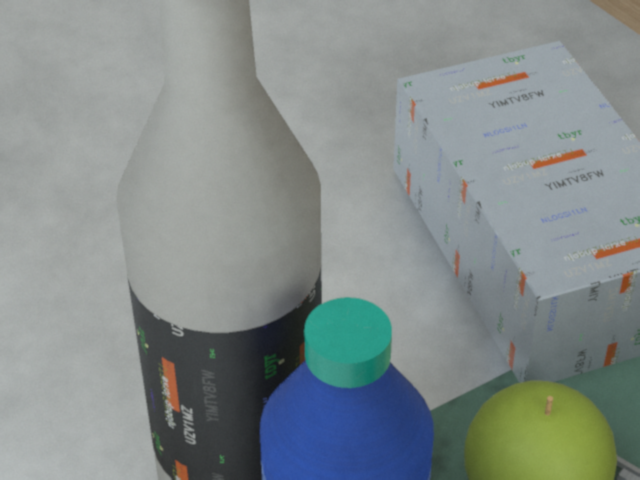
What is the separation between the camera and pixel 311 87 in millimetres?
854

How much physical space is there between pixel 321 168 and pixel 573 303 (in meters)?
0.204

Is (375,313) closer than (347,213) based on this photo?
Yes

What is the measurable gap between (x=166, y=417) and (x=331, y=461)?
10.5 cm

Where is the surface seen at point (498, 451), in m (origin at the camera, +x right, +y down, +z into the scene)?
(0.076, 0.091, 0.598)

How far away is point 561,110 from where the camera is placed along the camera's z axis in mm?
733

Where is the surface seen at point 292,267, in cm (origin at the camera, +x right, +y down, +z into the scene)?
(-1.0, 1.0, 50.9)

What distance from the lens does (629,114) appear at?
0.835 meters

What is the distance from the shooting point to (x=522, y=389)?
61.5cm

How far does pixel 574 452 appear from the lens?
1.941ft

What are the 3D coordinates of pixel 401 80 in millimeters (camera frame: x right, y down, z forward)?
(44, -86, 751)

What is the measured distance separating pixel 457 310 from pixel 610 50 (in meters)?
0.246

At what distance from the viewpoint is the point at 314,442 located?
0.490m

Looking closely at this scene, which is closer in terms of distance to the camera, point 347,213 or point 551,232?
point 551,232

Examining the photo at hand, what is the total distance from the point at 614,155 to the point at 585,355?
0.342 feet

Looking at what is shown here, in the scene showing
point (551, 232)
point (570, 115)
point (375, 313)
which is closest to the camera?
point (375, 313)

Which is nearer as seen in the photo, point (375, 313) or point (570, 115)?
point (375, 313)

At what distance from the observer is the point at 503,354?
70.2 centimetres

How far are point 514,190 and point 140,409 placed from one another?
0.699 ft

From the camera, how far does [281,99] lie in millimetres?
846

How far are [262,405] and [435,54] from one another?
0.383 meters

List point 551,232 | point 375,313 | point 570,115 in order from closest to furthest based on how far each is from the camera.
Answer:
point 375,313 < point 551,232 < point 570,115

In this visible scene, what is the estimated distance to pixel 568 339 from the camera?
2.196 feet
